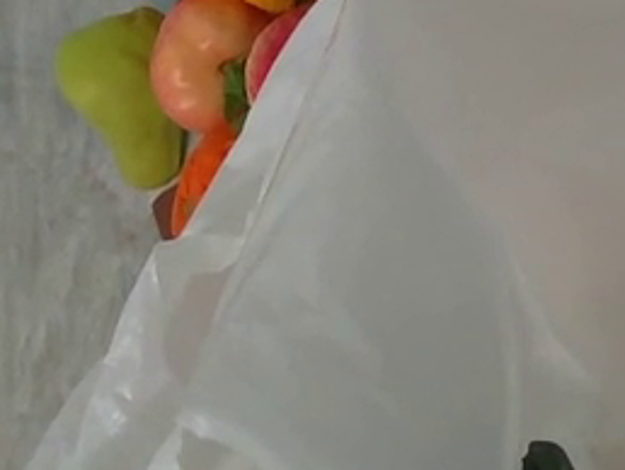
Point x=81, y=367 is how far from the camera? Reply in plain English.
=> The distance from the camera to point x=81, y=367 comes out to 61.7 cm.
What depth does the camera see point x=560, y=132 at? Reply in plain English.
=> The distance between the lens and point x=560, y=132 is 21.8 cm.
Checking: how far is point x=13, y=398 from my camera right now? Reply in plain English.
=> The distance from the camera to point x=13, y=398 is 72.2 cm.
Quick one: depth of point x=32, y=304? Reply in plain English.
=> From where the picture was taken, point x=32, y=304 is about 69.7 cm away.
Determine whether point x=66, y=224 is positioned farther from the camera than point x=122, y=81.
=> Yep.
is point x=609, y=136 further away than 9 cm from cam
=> Yep.
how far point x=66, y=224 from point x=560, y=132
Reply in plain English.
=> The estimated distance from point x=560, y=132 to point x=66, y=224 is 48.2 cm.
